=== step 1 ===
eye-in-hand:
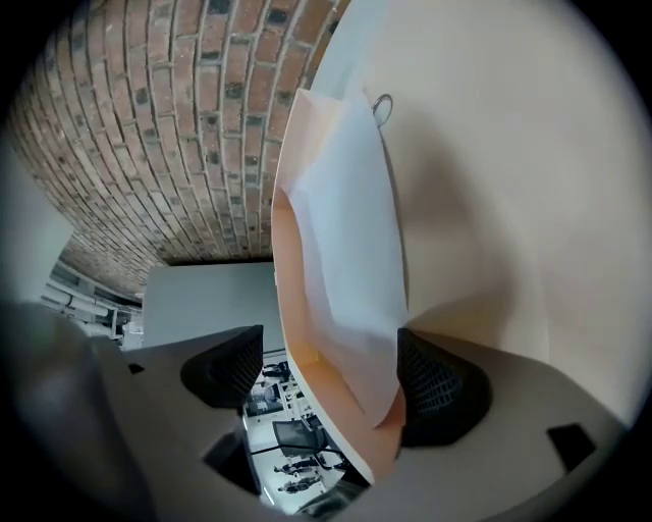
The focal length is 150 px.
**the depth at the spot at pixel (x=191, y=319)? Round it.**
I'd say 0.58 m.

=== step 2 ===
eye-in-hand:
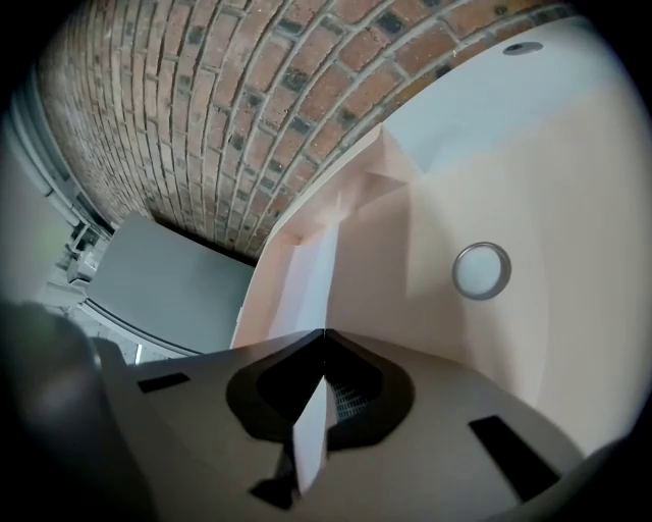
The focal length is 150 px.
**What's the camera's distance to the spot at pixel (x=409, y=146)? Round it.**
Depth: 0.14 m.

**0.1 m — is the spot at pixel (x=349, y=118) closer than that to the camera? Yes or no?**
no

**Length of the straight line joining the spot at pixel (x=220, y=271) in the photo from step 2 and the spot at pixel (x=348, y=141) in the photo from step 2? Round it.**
~0.77 m

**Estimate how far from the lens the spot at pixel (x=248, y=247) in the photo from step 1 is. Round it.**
Roughly 0.80 m from the viewpoint.

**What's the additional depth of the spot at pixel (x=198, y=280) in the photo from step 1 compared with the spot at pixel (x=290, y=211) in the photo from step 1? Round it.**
0.43 m more distance.

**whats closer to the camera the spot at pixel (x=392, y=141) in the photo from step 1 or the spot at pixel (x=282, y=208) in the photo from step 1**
Going with the spot at pixel (x=392, y=141) in the photo from step 1.

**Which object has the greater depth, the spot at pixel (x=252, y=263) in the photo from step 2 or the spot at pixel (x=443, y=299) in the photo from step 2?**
The spot at pixel (x=252, y=263) in the photo from step 2 is deeper.

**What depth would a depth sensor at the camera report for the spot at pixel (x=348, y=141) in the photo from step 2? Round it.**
I'd estimate 0.26 m.

